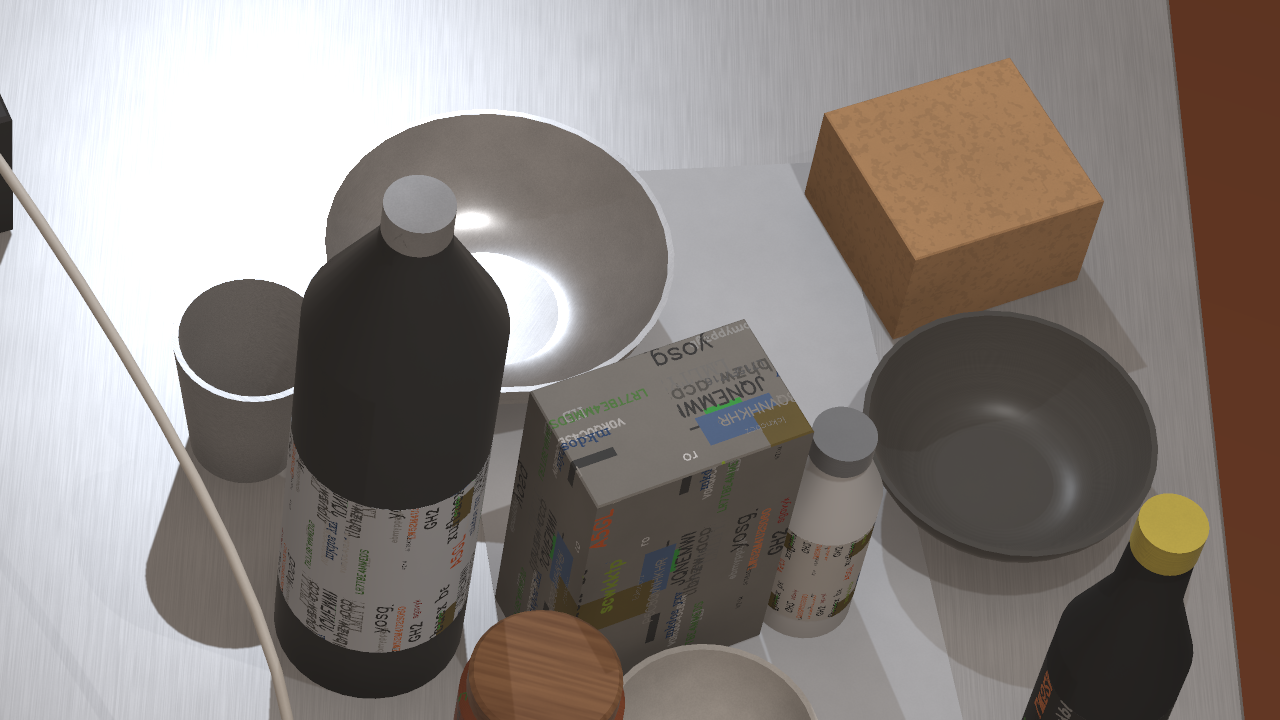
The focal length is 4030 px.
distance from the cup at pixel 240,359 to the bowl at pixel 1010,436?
roughly 0.38 m
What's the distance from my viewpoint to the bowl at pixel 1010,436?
roughly 1.98 m
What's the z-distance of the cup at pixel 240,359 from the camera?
roughly 1.92 m
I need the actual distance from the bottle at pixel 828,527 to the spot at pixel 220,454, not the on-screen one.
roughly 0.29 m
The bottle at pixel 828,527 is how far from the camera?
roughly 1.82 m
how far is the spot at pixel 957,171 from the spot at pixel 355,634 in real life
roughly 0.40 m
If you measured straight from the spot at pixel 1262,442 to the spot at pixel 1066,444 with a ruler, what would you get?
roughly 0.96 m
